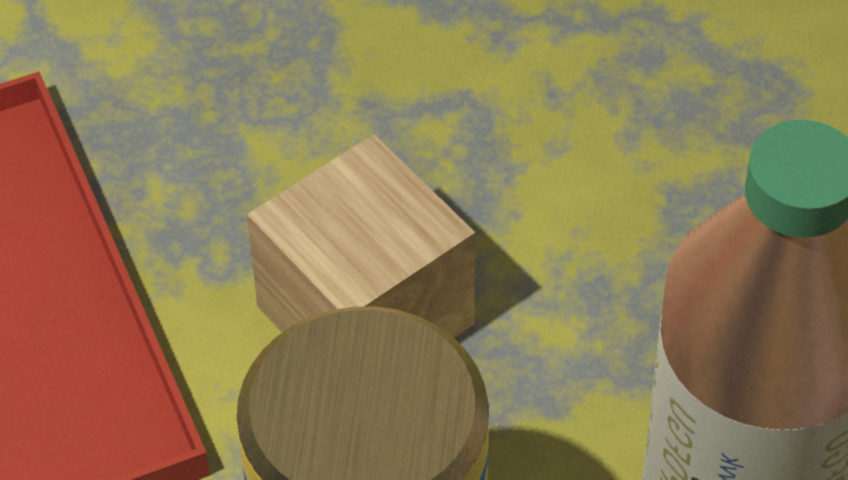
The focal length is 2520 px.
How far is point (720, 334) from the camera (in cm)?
70.2
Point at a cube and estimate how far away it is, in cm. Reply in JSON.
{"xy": [362, 244], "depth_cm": 83.8}
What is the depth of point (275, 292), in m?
0.865
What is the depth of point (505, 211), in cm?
91.4
